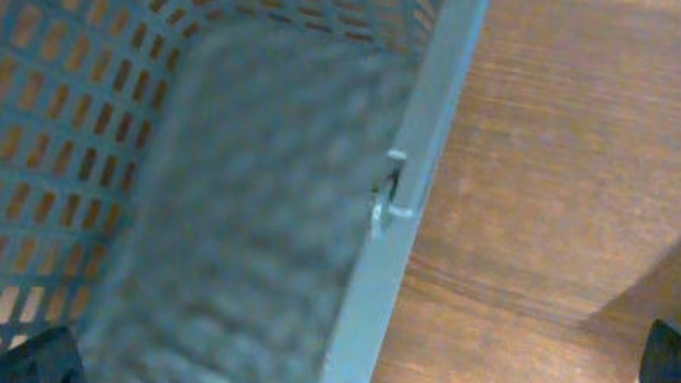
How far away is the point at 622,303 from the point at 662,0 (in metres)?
0.249

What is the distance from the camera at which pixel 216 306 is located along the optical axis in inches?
18.62

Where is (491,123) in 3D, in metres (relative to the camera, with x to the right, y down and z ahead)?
(0.126, -0.057, 0.467)

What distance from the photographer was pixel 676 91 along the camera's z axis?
43.5 centimetres

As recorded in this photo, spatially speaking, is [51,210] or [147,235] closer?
[51,210]

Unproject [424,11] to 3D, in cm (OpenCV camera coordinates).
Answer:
(5.6, -12.1, 37.2)

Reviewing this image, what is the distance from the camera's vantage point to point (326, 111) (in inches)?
18.67

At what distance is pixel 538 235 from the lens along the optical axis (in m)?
0.445

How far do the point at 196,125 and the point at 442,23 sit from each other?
0.345m

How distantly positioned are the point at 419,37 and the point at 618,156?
185mm

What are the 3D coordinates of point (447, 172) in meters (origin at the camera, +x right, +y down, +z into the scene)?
(0.089, -0.016, 0.470)

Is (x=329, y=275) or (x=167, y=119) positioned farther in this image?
(x=167, y=119)

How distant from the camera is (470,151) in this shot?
468 mm

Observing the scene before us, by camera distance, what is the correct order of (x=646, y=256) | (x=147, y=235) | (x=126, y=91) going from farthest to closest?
(x=147, y=235) > (x=126, y=91) > (x=646, y=256)

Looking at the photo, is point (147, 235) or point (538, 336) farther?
point (147, 235)

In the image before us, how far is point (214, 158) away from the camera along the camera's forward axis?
49.3 centimetres

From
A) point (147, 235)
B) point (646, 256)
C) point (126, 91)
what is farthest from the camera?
point (147, 235)

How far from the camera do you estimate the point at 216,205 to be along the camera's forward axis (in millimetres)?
486

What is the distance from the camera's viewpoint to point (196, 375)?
1.537 ft

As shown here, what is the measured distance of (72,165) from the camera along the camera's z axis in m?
0.432

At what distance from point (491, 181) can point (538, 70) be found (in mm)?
102

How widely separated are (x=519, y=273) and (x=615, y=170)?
0.112 m

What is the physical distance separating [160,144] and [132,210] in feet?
0.205
